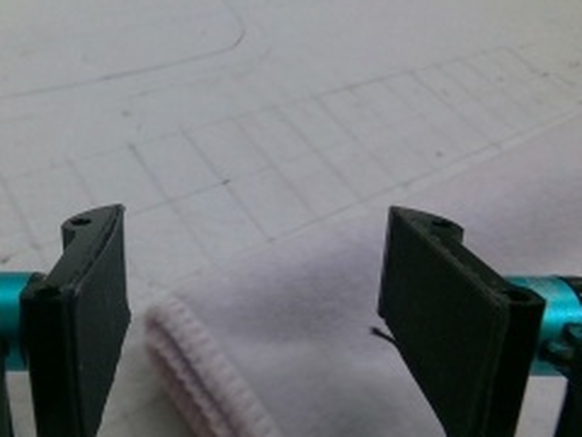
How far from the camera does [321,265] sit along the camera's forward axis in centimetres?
13.6

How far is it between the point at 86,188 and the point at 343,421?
89 mm

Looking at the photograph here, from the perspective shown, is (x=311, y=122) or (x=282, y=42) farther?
(x=282, y=42)

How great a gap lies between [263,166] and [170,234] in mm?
43

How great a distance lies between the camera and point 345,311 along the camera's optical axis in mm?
129

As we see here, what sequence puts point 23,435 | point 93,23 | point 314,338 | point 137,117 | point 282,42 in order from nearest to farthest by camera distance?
1. point 23,435
2. point 314,338
3. point 137,117
4. point 93,23
5. point 282,42

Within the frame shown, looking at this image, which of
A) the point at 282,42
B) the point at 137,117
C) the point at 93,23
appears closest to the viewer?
the point at 137,117

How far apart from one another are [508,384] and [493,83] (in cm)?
21.1

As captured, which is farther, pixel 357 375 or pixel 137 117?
pixel 137 117

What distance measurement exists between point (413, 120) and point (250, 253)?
0.343 ft

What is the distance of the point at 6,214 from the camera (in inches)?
4.93

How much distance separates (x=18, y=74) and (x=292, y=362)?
127mm

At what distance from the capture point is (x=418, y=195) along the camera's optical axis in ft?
0.612

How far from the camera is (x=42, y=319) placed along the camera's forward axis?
0.064 meters

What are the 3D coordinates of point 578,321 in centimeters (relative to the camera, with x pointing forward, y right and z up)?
(8.2, 4.0, -1.5)

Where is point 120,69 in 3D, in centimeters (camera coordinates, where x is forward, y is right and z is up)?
(17.7, -6.0, 5.2)

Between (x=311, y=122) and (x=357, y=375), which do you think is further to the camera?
(x=311, y=122)

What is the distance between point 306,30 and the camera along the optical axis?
0.775 ft

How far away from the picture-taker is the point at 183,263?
13.6 centimetres

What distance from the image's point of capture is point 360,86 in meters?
0.221

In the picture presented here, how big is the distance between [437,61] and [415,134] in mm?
64

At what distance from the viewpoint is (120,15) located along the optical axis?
198 mm

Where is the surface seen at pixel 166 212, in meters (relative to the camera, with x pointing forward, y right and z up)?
(0.144, -0.035, 0.002)
